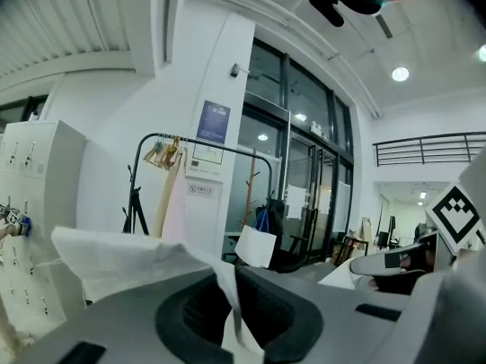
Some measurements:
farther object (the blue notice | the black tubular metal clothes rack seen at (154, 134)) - the blue notice
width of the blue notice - 29.5 centimeters
